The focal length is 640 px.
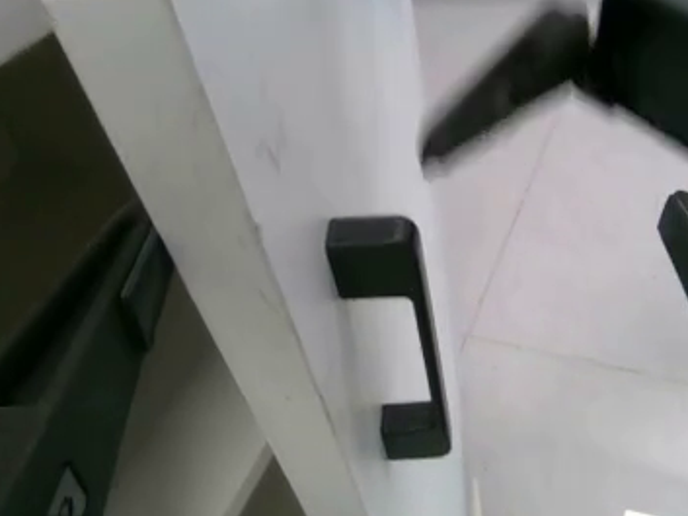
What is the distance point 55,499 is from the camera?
8.1 cm

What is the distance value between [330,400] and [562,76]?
132 millimetres

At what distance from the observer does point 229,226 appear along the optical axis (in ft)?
0.338

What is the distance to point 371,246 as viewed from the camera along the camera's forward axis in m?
0.145

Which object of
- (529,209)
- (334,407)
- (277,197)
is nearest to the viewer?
(277,197)

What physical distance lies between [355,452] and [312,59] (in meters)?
0.092

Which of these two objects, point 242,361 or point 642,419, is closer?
point 242,361

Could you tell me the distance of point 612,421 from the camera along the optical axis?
2.284ft

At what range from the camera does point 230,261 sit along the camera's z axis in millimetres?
108

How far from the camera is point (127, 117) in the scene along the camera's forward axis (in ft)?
0.302

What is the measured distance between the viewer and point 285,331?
118mm

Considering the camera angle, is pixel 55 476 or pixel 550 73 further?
pixel 550 73

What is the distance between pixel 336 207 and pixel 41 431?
3.54 inches

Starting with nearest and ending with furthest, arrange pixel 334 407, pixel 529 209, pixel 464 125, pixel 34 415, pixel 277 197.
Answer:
1. pixel 34 415
2. pixel 277 197
3. pixel 334 407
4. pixel 464 125
5. pixel 529 209

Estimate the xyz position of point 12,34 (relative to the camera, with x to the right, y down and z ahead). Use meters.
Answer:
(-0.124, -0.084, 0.248)

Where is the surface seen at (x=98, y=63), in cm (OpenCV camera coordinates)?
(-3.2, -2.6, 8.7)

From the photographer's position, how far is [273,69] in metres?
0.116

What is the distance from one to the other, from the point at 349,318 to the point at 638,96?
4.96 inches

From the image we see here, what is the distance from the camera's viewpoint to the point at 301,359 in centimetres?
12.3

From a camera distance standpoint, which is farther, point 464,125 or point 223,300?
point 464,125

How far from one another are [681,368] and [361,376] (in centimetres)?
65.7

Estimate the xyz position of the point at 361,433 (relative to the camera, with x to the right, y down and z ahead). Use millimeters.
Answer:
(4, 44, 163)
